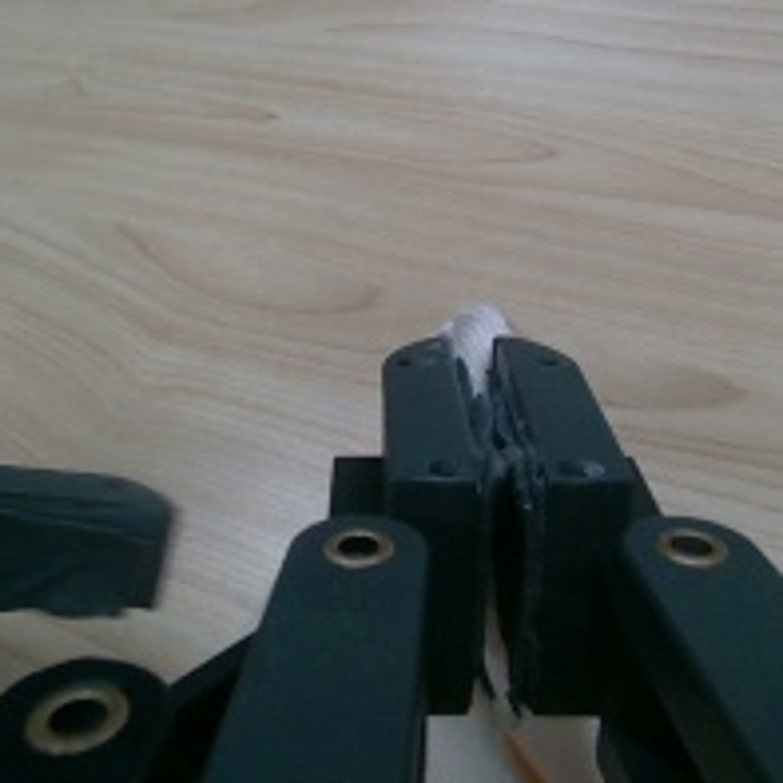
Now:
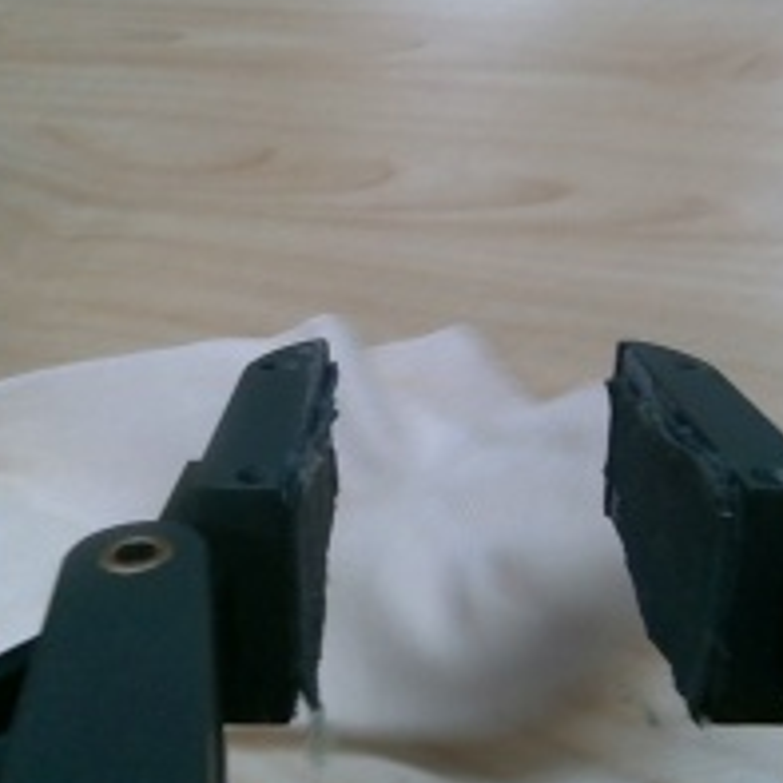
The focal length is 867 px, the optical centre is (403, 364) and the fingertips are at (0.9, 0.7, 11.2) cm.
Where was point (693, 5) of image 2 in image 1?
out of view
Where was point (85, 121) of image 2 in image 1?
[169, 225]
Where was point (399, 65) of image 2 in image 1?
[529, 182]
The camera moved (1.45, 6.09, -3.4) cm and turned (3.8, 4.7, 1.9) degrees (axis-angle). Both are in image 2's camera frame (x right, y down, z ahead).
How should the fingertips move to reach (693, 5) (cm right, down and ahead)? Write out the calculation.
Match in image 1: out of view, so can't triangulate
Depth ≈ 26.7 cm
Right of the camera = (x - centre x) · depth / focal length = (693 - 403) · 26.7 / 867 = 8.9 cm
Down from the camera = (y - centre y) · depth / focal length = (5 - 364) · 26.7 / 867 = -11.1 cm
From the fingertips = (right, down, depth) - fingertips = (8.9, -11.1, 26.7) - (0.9, 0.7, 11.2) = (8.0, -11.8, 15.5) cm
Would closing now pinch that exact spot? no
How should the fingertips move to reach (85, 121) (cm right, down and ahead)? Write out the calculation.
Match in image 1: (169, 225)
Lens distortion: small
Corrected for the turn = (169, 225) rotated by (-3.8, -4.7, -1.9) degrees = (89, 290)
Disparity in y = 290 - 121 = 169 px
Pixels from centre = 290 - 364 = -74 px
Depth = (focal length · move down - pixels from centre · move ahead) / disparity = (867 · 6.09 - (-74) · (-3.4)) / 169 = (5280.03 - 251.6) / 169 = 5028.43 / 169 = 29.8 cm
Right of the camera = (x - centre x) · depth / focal length = (85 - 403) · 29.8 / 867 = -10.9 cm
Down from the camera = (y - centre y) · depth / focal length = (121 - 364) · 29.8 / 867 = -8.4 cm
From the fingertips = (right, down, depth) - fingertips = (-10.9, -8.4, 29.8) - (0.9, 0.7, 11.2) = (-11.8, -9.1, 18.6) cm
Would closing now pinch that exact spot? no
